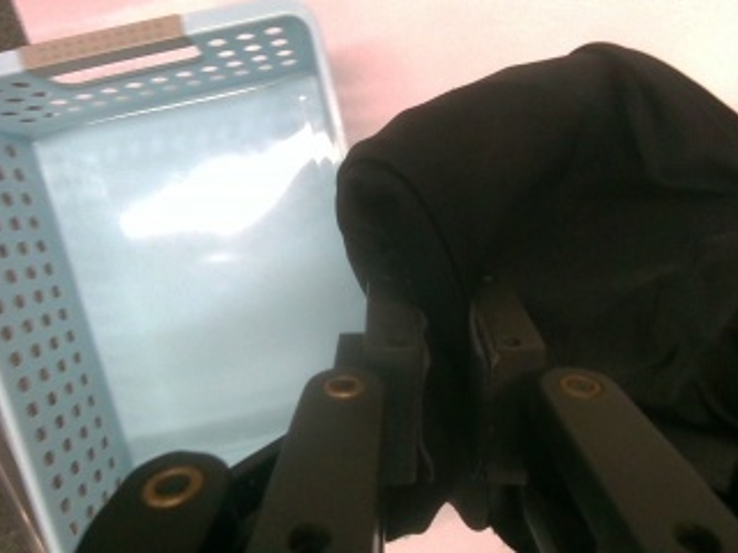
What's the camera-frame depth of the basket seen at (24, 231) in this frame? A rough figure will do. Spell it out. thirty centimetres
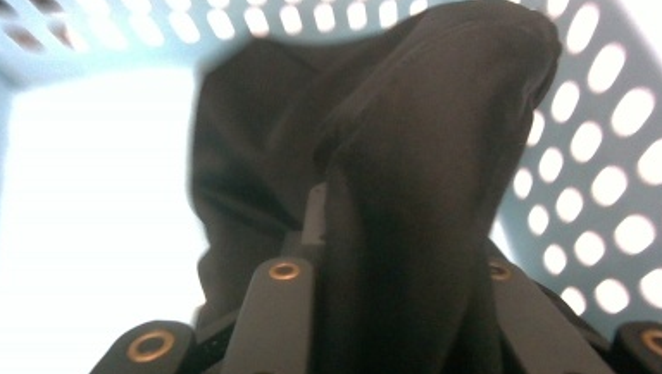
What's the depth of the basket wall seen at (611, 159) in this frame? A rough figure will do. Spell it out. eleven centimetres
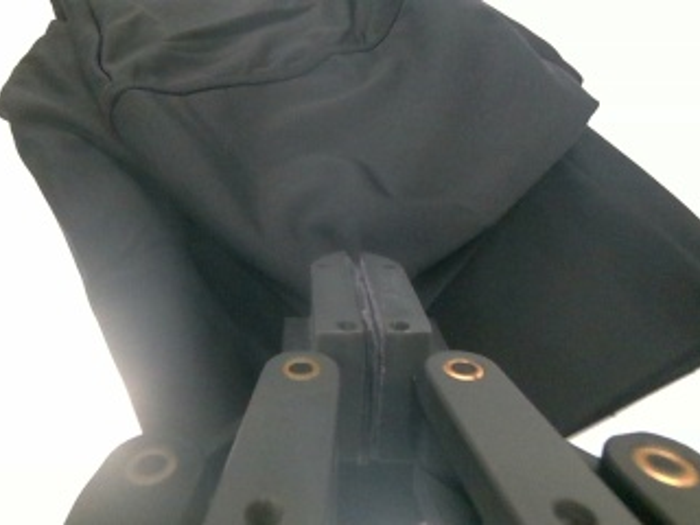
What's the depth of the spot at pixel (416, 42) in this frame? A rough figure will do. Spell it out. eighteen centimetres
